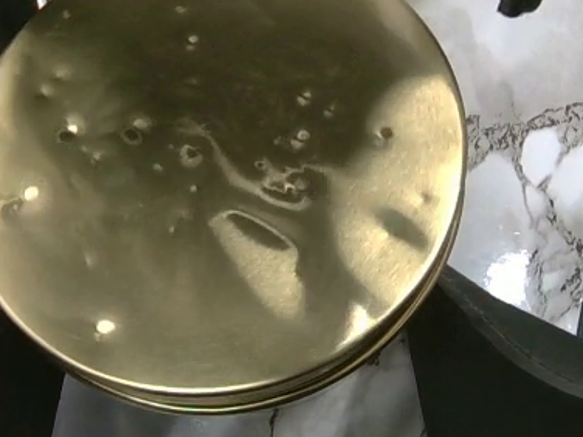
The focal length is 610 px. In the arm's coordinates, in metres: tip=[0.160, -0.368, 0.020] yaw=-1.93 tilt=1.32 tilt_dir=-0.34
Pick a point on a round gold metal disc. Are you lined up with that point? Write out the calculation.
Round gold metal disc: at (213, 165)
Going straight down, the gripper lands at: (244, 263)
Offset right in the picture ≈ 0.001 m
Offset up in the picture ≈ -0.003 m
Picture right, in the arm's axes = (cos(yaw), sin(yaw)) = (cos(-1.93), sin(-1.93)) = (-0.352, -0.936)
Picture up, in the arm's axes = (-sin(yaw), cos(yaw)) = (0.936, -0.352)
Move = offset right × picture right + offset up × picture up = 0.001 × (-0.352, -0.936) + (-0.003) × (0.936, -0.352) = (-0.003, 0.000) m
New position = tip + move = (0.160, -0.368) + (-0.003, 0.000) = (0.157, -0.368) m
Length of the move = √((-0.003)² + 0.000²) = 0.003 m
Lined up (within 0.02 m)? 0.003 < 0.02, so yes
